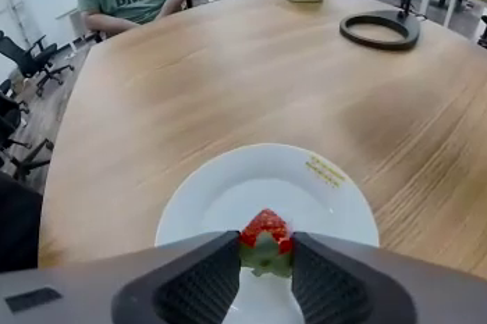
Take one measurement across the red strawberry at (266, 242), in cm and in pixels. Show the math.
Actual size ≈ 3.1 cm
Endpoints: (266, 210), (266, 273)
Apparent size = 273 − 210 = 63 px
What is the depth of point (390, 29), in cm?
36.5
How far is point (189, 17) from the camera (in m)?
0.505
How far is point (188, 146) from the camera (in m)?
0.202
